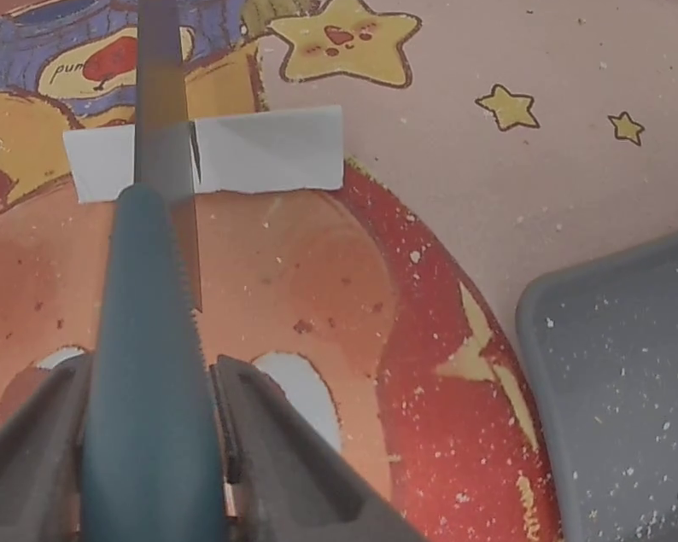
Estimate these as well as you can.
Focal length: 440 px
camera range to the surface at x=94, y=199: 170 mm.
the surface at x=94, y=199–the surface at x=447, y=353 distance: 152 mm.
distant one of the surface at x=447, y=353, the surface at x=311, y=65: The surface at x=311, y=65.
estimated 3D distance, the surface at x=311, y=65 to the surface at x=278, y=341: 143 mm.
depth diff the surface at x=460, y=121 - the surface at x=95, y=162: 51 mm.
